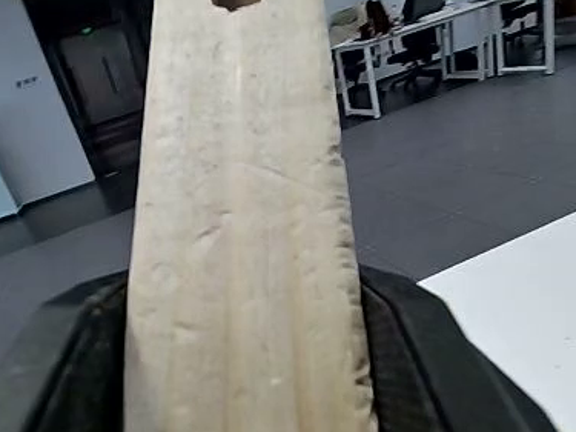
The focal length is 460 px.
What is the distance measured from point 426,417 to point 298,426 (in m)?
0.020

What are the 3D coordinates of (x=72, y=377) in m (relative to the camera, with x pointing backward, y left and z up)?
(-0.059, 0.028, -0.021)

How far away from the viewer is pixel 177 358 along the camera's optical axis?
0.071m

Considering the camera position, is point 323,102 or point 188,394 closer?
point 188,394

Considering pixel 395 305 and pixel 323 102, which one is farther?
pixel 323 102

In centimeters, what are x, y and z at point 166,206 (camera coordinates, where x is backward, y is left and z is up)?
(-8.5, 2.2, 0.2)

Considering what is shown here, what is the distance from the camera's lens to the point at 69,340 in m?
0.062

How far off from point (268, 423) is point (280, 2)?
0.085 m

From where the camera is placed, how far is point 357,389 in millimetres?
68

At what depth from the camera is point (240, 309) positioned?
7.5 cm

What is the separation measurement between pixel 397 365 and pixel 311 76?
0.060m

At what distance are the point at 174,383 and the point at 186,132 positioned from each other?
0.048 meters

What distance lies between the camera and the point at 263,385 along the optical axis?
0.226ft

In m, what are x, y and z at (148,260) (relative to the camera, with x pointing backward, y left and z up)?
(-0.080, 0.024, -0.008)

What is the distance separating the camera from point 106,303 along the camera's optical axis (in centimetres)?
7.1

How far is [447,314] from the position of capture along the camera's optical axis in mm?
68

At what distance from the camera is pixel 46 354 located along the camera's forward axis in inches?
2.38

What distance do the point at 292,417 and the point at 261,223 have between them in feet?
0.108

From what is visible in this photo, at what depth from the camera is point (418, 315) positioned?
6.7 cm
